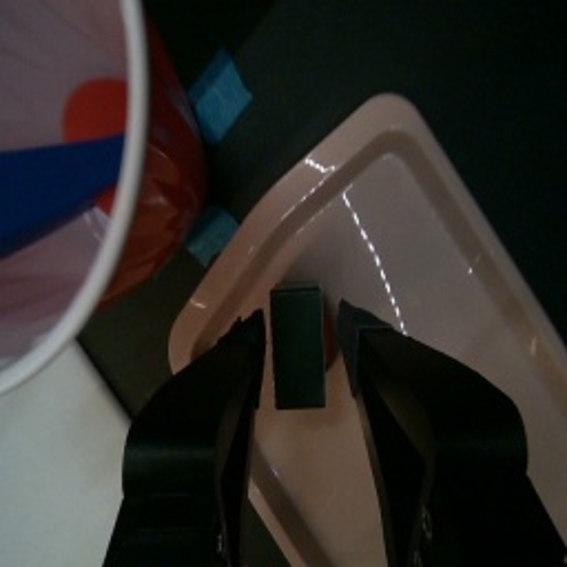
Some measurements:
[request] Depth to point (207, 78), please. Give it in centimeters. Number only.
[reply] 16.7
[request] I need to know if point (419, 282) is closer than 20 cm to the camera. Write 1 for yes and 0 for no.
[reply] 1
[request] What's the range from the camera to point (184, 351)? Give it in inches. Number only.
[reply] 6.4
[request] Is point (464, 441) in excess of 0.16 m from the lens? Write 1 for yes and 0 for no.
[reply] 0
